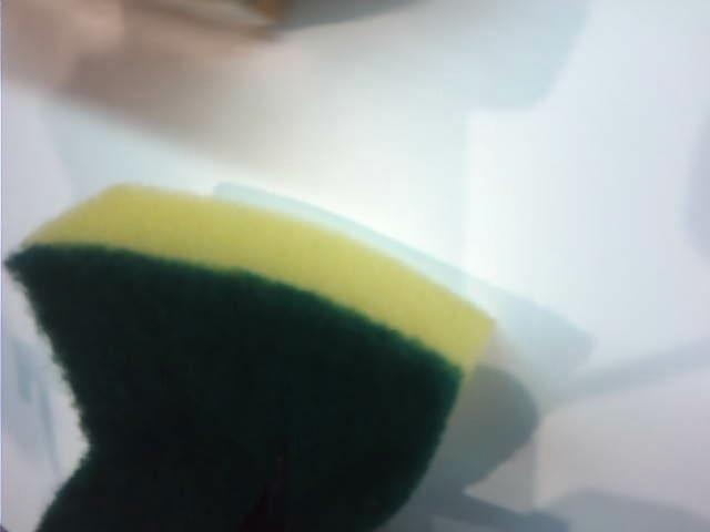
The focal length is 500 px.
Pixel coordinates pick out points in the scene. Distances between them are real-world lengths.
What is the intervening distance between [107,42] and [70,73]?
0.01 meters

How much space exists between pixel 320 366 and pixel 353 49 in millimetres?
55

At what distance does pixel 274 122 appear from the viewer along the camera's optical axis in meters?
0.09

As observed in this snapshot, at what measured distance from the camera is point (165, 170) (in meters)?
0.10

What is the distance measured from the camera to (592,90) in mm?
66

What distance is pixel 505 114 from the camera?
0.07 m

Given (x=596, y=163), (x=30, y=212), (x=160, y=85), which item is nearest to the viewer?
(x=596, y=163)

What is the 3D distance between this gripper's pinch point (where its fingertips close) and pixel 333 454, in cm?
0.5

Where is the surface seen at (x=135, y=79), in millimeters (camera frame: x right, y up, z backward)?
(-43, 35, -96)

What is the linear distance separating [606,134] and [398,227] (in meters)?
0.03

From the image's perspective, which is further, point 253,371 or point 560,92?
point 253,371

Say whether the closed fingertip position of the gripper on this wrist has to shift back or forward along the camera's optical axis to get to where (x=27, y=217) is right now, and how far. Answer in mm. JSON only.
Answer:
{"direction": "forward", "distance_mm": 20}

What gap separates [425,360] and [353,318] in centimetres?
1.5

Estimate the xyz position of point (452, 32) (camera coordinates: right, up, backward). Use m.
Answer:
(0.013, 0.033, -0.072)

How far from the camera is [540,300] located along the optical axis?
0.07 m

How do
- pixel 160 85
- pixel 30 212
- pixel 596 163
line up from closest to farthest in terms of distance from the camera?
pixel 596 163 → pixel 160 85 → pixel 30 212

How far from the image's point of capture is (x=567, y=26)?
0.07 meters

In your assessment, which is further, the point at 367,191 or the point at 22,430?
the point at 22,430

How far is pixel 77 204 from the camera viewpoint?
0.358ft

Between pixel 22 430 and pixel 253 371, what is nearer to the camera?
pixel 253 371

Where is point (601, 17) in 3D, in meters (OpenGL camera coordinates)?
(0.031, 0.031, -0.064)

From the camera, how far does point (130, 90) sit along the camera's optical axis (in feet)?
0.32

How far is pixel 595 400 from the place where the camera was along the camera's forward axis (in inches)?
2.89

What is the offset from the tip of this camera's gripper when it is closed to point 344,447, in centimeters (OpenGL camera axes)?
(0.6, 0.2, -0.1)

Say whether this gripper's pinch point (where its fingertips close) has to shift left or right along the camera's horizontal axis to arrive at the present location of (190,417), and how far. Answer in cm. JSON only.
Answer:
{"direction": "left", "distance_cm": 2.6}

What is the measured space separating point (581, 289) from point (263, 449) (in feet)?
0.22

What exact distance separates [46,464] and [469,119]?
133mm
